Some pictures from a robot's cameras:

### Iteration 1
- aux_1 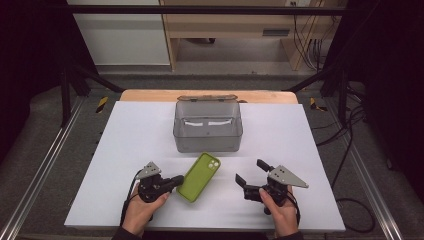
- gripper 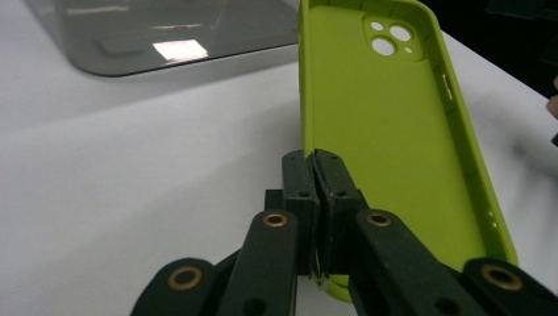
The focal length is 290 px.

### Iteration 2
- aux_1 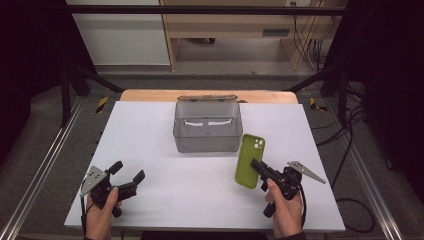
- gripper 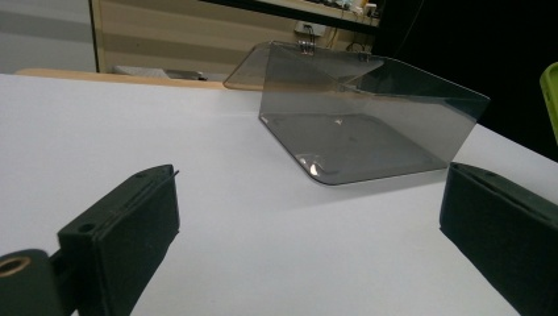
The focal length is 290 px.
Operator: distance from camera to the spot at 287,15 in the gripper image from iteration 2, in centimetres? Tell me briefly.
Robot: 113.1 cm or so.
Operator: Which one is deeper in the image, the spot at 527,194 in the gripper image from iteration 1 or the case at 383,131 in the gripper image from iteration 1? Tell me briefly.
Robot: It would be the spot at 527,194 in the gripper image from iteration 1.
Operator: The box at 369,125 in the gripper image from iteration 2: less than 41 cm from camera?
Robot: yes
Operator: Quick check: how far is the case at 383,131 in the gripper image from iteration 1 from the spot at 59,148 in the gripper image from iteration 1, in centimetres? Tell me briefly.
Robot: Roughly 14.2 cm.
